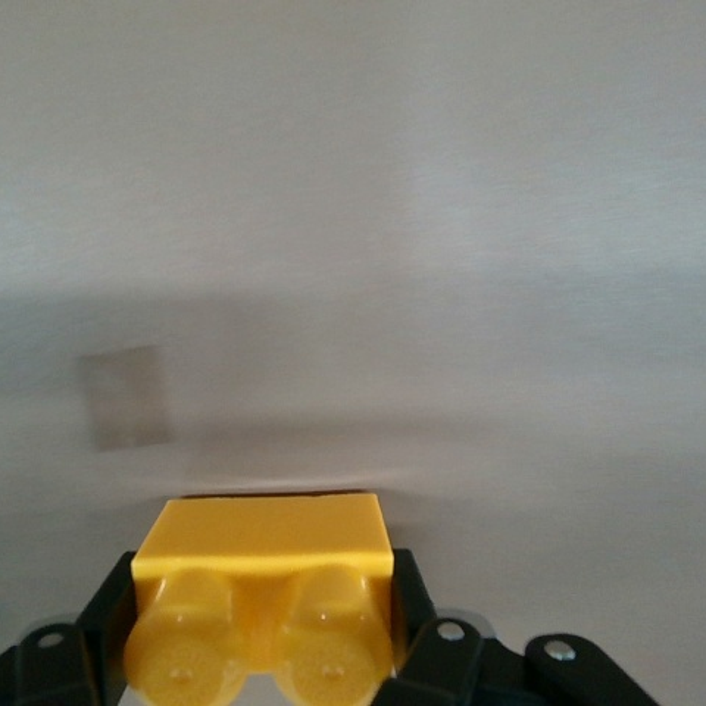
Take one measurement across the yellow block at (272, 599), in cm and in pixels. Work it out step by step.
Actual span ≈ 6.1 cm
Opposite edges: (137, 599), (389, 599)
Span in the image = 389 - 137 = 252 px
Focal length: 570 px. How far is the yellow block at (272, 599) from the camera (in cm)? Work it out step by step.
Depth = focal length · actual span / span in the image = 570 · 6.1 / 252 = 13.8 cm
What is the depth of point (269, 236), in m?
0.17
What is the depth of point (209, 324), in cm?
17.1
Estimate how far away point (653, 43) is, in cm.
16.6
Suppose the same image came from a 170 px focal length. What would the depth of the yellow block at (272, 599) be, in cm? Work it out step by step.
Depth = focal length · actual span / span in the image = 170 · 6.1 / 252 = 4.1 cm
